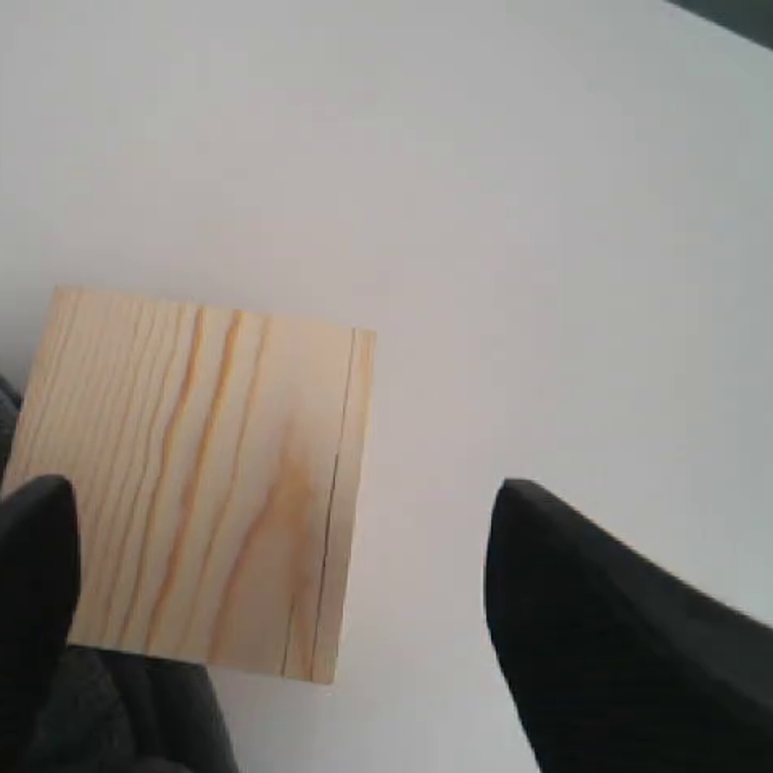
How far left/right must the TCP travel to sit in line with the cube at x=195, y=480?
Left by 1.7 cm.
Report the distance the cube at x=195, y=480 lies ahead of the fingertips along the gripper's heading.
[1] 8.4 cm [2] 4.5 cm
2
